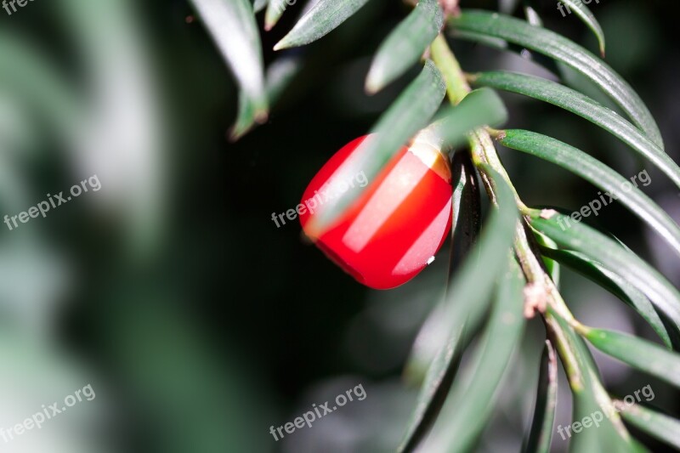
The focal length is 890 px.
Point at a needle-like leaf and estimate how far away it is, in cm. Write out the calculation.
Location: (465, 309)
Endpoints: (406, 450), (511, 192)
Size in the image = √((511 − 406)² + (450 − 192)²) = 279 px
Actual size ≈ 1.6 cm
Distance from the camera = focal length × actual size / size in the image = 890 × 1.6 / 279 = 5.1 cm
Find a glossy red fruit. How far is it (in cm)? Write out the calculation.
Location: (387, 215)
Endpoints: (332, 259), (448, 164)
Size in the image = √((448 − 332)² + (259 − 164)²) = 150 px
Actual size ≈ 1.0 cm
Distance from the camera = focal length × actual size / size in the image = 890 × 1.0 / 150 = 5.9 cm
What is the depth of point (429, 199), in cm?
6.0
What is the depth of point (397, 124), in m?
0.051
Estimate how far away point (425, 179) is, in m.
0.060
